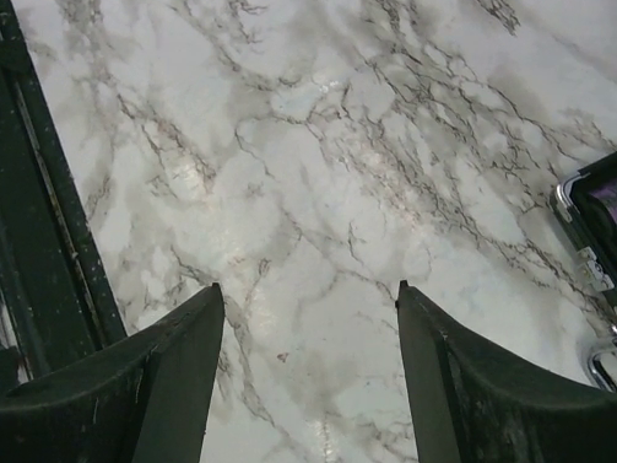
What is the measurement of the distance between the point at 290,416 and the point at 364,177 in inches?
7.22

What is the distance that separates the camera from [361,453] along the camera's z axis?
0.327 metres

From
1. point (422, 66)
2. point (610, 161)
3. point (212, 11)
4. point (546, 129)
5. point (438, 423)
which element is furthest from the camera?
point (212, 11)

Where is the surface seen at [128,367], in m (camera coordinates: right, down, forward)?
(-0.032, 0.024, 0.087)

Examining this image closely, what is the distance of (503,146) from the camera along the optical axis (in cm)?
34.7

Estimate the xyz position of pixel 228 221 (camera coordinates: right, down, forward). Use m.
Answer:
(-0.063, -0.008, 0.384)

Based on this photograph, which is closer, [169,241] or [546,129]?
[546,129]

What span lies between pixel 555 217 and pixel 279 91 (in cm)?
23.3

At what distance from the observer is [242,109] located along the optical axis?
15.79 inches

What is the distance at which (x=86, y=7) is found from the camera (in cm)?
46.0

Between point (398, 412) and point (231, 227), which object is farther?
point (231, 227)

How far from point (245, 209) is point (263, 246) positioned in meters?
0.033

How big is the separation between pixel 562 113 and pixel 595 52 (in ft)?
0.179

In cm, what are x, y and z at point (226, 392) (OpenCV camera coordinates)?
(-6.0, 11.9, 35.7)

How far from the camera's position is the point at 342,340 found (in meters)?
0.345

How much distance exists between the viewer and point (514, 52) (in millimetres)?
359

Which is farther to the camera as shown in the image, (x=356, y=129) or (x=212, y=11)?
(x=212, y=11)

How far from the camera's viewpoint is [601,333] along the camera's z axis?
0.308m

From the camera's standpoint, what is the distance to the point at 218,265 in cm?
37.8

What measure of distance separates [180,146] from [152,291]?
0.121m

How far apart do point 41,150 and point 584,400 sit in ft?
1.576

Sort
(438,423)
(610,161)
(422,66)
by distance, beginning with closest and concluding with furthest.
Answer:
(438,423) → (610,161) → (422,66)

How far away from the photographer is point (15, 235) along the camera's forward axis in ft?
1.398
